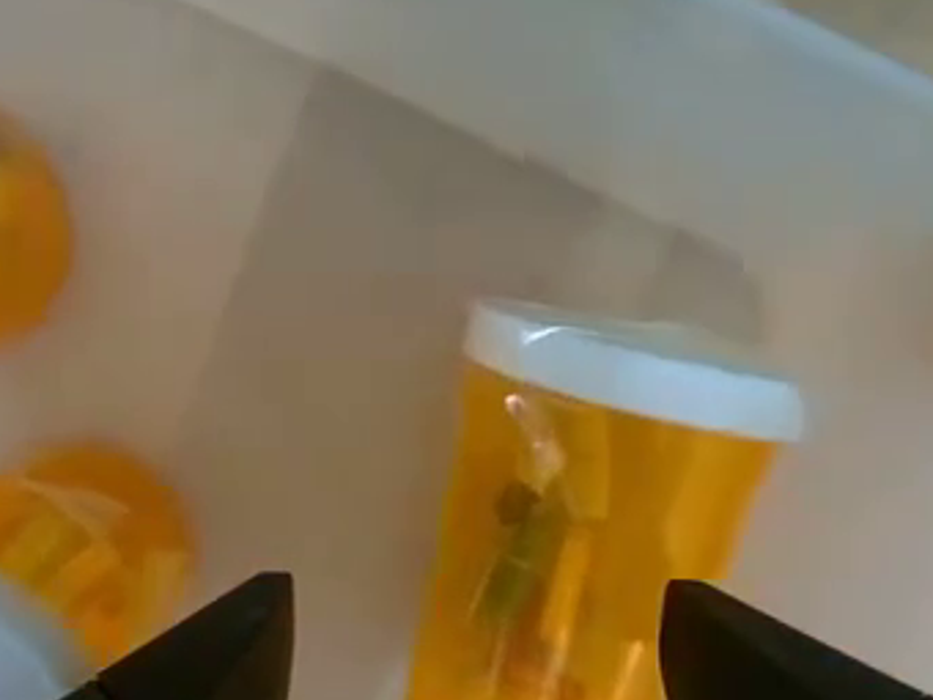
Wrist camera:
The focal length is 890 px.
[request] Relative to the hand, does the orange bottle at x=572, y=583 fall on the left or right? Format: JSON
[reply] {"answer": "right"}
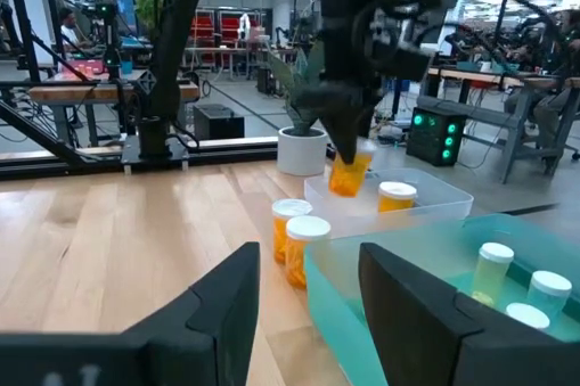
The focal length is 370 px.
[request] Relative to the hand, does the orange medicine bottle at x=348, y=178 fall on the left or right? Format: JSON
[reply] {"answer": "right"}
